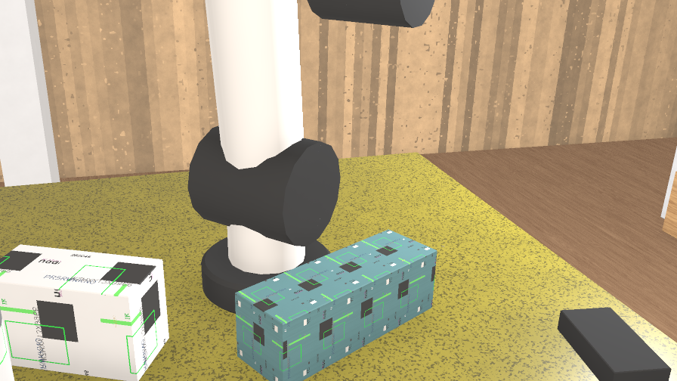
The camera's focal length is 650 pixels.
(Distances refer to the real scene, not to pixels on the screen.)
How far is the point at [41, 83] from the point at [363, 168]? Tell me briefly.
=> Just about 1731 millimetres.
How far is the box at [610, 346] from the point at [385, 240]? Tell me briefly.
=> Just about 230 millimetres.
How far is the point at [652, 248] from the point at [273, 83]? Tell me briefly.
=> Just about 2234 millimetres.
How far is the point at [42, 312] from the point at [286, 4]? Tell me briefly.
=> Just about 332 millimetres.
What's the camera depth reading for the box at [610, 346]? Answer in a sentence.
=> The depth is 579 millimetres.
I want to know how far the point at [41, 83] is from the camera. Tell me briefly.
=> 2346 millimetres.
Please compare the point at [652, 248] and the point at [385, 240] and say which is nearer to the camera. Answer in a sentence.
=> I'd say the point at [385, 240].
